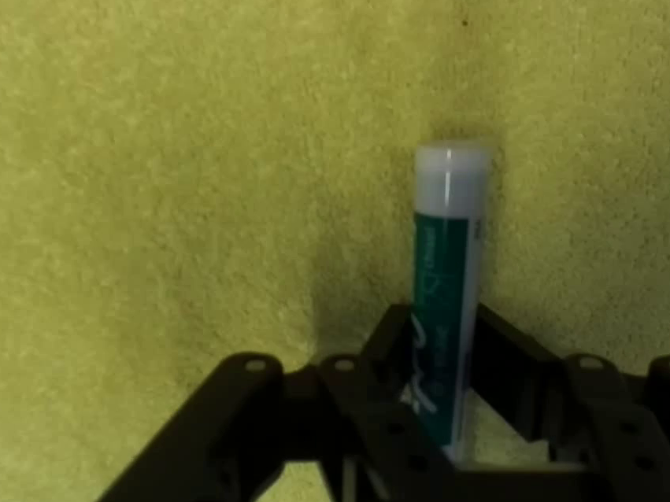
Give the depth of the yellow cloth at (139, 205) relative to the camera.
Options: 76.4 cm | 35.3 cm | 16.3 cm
16.3 cm
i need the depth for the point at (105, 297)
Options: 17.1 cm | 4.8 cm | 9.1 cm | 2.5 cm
17.1 cm
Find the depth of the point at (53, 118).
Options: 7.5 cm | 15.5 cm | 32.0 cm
15.5 cm
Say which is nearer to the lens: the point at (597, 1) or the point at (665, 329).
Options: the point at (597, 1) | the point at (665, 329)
the point at (597, 1)
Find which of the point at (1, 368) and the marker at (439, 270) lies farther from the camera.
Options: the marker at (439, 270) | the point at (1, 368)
the point at (1, 368)
